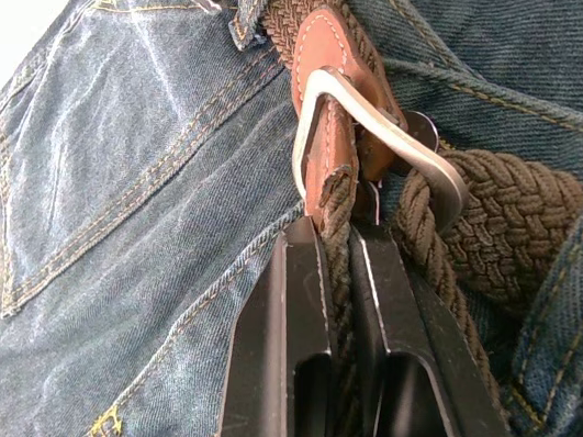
the buckle near (365, 132) observed depth: 8.4 centimeters
the point at (581, 141) observed depth: 8.4 centimeters
direct distance the point at (167, 372)–the buckle near (365, 132): 10.2 centimeters
the point at (260, 320) observed depth: 6.4 centimeters
camera-nearest of the point at (167, 372) and the point at (563, 363): The point at (563, 363)
the point at (54, 344) vs the point at (569, 284) depth delta: 11.8 centimeters
distance between the point at (563, 363) and the point at (37, 267): 21.8 centimeters
